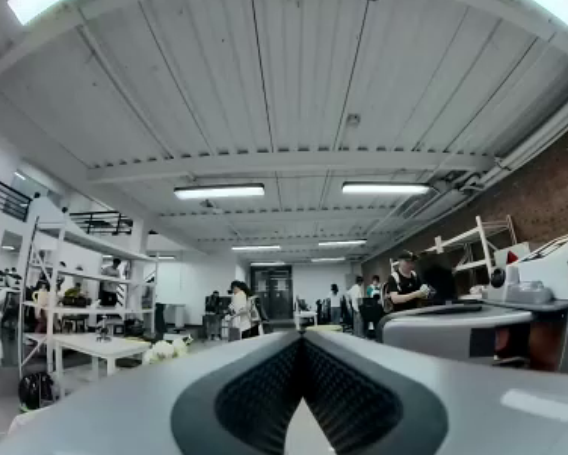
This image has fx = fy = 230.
Between the flowers at (168, 348) and point (385, 89), the one more in the foreground is the flowers at (168, 348).
Between point (253, 275) and point (437, 117), the one that comes first in depth is point (437, 117).
Between point (385, 103) and point (466, 251), the greater distance from the camera belongs to point (466, 251).
Of point (286, 120) and point (375, 200), nearest the camera position is point (286, 120).
